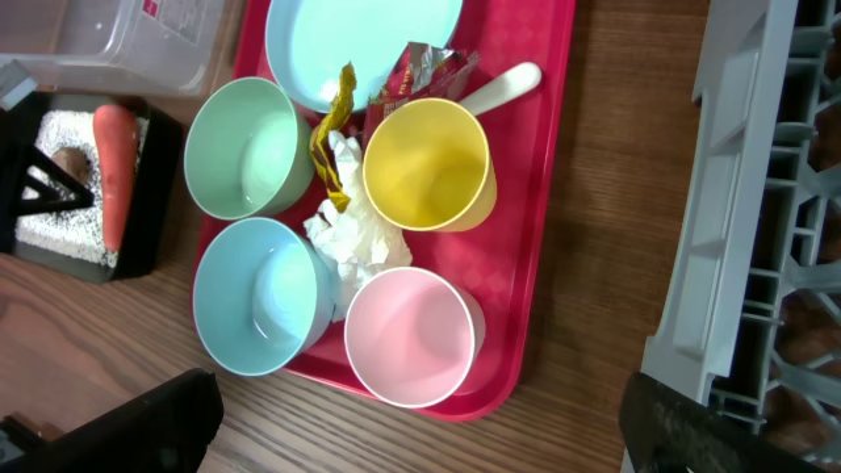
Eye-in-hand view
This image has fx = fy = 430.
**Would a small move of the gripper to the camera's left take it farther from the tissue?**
no

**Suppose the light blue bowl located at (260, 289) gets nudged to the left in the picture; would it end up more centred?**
no

